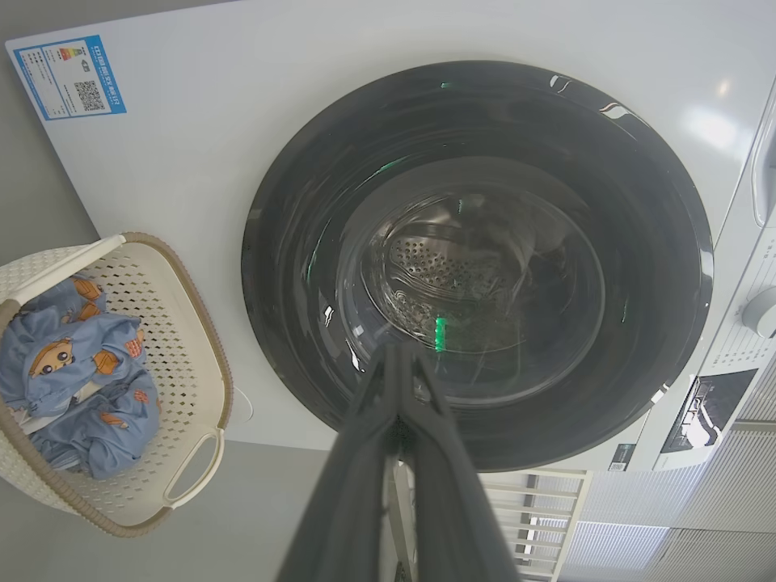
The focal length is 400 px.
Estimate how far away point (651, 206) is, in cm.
32.5
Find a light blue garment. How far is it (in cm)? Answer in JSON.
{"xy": [95, 439], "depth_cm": 40.2}
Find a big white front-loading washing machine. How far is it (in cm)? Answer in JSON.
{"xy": [529, 184], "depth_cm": 36.3}
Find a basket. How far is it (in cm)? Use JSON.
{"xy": [128, 261], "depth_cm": 42.9}
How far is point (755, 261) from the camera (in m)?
0.378
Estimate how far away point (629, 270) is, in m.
0.371
